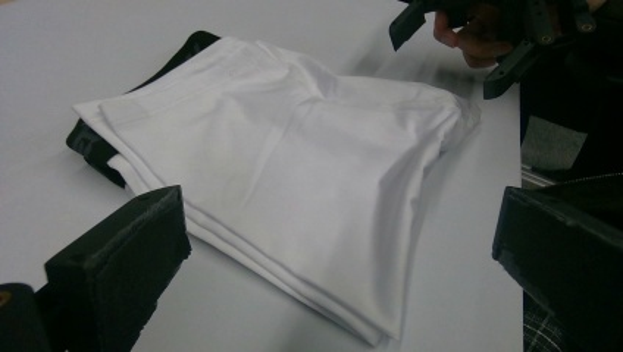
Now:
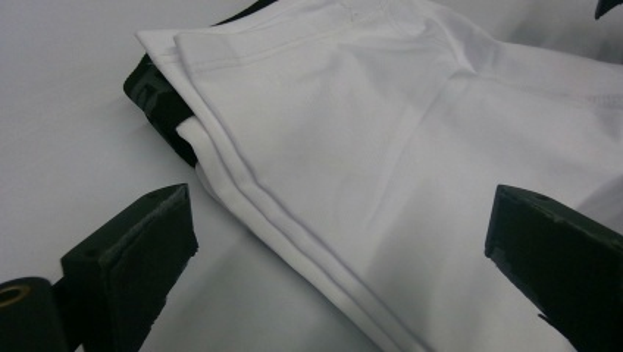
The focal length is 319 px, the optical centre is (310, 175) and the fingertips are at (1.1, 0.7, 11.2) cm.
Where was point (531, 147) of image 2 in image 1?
[353, 141]
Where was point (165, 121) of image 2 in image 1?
[99, 159]
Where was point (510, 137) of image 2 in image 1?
[340, 136]
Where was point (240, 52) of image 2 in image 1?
[148, 108]
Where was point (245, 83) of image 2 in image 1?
[154, 128]
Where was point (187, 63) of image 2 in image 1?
[109, 121]
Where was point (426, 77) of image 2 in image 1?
[285, 106]
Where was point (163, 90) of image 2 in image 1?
[95, 139]
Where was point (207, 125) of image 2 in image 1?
[129, 158]
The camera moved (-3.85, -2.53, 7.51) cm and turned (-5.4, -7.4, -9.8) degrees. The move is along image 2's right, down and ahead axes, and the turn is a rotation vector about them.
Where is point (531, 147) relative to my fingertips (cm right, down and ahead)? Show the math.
Same point in image 1: (353, 141)
Lens distortion: small
Corrected for the turn = (353, 141) rotated by (5.4, 7.4, 9.8) degrees = (405, 121)
Parallax in x = 405 - 531 = -126 px
Pixels from centre = 405 - 310 = 95 px
Depth = (focal length · move right - pixels from centre · move ahead) / parallax = (319 · (-3.85) - 95 · 7.51) / (-126) = (-1228.15 - 713.45) / (-126) = -1941.6 / (-126) = 15.4 cm
Right of the camera = (x - centre x) · depth / focal length = (531 - 310) · 15.4 / 319 = 10.7 cm
Down from the camera = (y - centre y) · depth / focal length = (147 - 175) · 15.4 / 319 = -1.4 cm
Offset = (right, down, depth) - fingertips = (10.7, -1.4, 15.4) - (1.1, 0.7, 11.2) = (9.6, -2.1, 4.2) cm
If I closed now, would that point be between the fingertips? no
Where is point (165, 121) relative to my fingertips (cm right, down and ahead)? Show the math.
Same point in image 1: (99, 159)
Lens distortion: small
Corrected for the turn = (99, 159) rotated by (5.4, 7.4, 9.8) degrees = (159, 101)
Parallax in y = 101 - 121 = -20 px
Pixels from centre = 101 - 175 = -74 px
Depth = (focal length · move down - pixels from centre · move ahead) / parallax = (319 · (-2.53) - (-74) · 7.51) / (-20) = (-807.07 - (-555.74)) / (-20) = -251.33 / (-20) = 12.6 cm
Right of the camera = (x - centre x) · depth / focal length = (165 - 310) · 12.6 / 319 = -5.7 cm
Down from the camera = (y - centre y) · depth / focal length = (121 - 175) · 12.6 / 319 = -2.1 cm
Offset = (right, down, depth) - fingertips = (-5.7, -2.1, 12.6) - (1.1, 0.7, 11.2) = (-6.8, -2.8, 1.4) cm
If I closed now, would that point be between the fingertips? no
